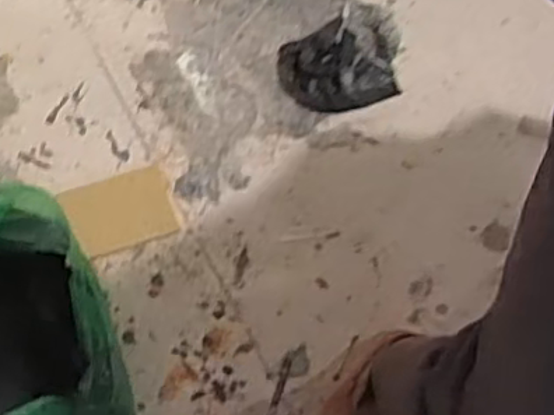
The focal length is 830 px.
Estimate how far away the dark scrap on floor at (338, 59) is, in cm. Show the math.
Endpoints: (278, 83), (389, 40)
True span ~ 16.8 cm
Span in pixels = sqrt((389 - 278)**2 + (83 - 40)**2) = 119 px
Distance from the camera = focal length * true span / span in pixels = 830 * 16.8 / 119 = 117.2 cm
